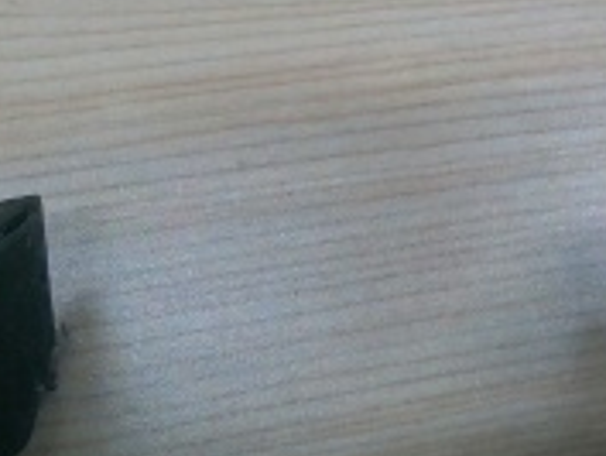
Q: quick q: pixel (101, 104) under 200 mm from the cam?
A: yes
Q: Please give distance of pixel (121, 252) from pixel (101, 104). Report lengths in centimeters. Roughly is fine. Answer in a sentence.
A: The direct distance between pixel (121, 252) and pixel (101, 104) works out to 3 cm.
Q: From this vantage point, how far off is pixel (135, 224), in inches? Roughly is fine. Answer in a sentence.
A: The z-distance from the camera to pixel (135, 224) is 6 in.
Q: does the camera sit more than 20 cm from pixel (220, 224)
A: no
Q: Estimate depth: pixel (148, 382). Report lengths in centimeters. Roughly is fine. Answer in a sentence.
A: The z-distance from the camera to pixel (148, 382) is 13 cm.
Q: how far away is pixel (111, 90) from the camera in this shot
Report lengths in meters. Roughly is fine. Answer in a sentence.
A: From the viewpoint of this photo, pixel (111, 90) is 0.15 m away.
